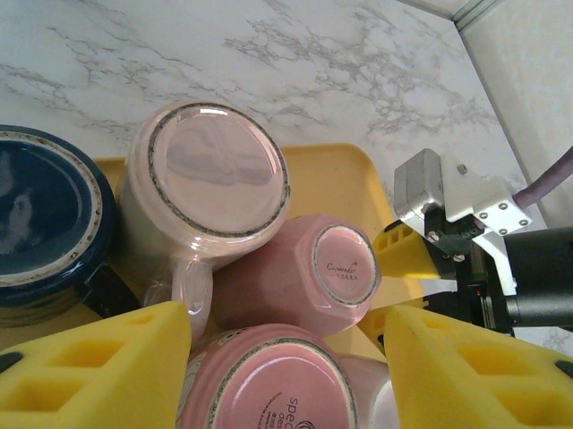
### If this photo were flipped top to bottom, which half would the dark blue mug @ <45, 223> appear in, right or left?
left

### Relative to the gripper, which way, right or left in the camera view, is the dark blue mug @ <45, 223>'s sideways misalignment?
left

